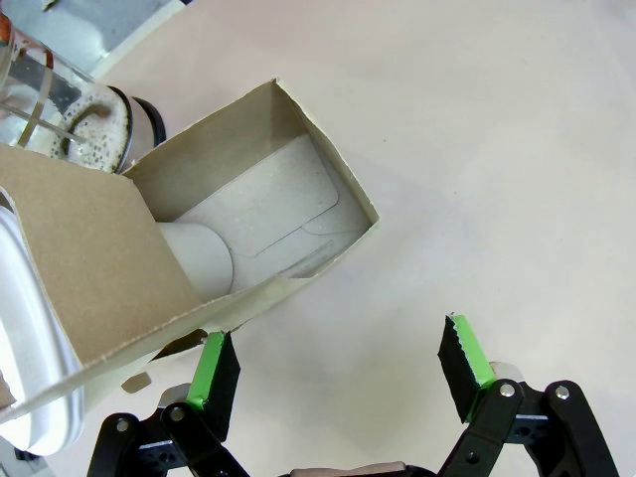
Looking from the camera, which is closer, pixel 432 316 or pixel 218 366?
pixel 218 366

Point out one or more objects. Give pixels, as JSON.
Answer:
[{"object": "glass jug", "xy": [70, 110]}]

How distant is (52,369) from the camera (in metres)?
0.08

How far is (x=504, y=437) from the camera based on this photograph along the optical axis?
6.8cm

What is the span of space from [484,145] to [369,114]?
8.6 cm

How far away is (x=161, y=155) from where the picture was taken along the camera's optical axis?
0.570ft

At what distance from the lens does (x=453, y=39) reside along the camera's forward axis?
238 mm

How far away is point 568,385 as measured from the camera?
81mm

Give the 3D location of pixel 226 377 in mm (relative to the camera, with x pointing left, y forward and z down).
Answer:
(32, 117, 46)

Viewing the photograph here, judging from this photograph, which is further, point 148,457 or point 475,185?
point 475,185

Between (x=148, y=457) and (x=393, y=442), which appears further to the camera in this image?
(x=393, y=442)

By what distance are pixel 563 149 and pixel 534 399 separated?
21.7cm

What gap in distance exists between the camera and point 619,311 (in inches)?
8.19

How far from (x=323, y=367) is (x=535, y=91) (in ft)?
0.86

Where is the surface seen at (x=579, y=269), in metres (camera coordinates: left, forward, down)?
(-0.193, 0.216, 0.019)

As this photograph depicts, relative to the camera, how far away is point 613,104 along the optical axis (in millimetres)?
214

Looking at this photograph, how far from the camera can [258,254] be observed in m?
0.25

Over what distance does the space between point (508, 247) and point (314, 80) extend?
185mm
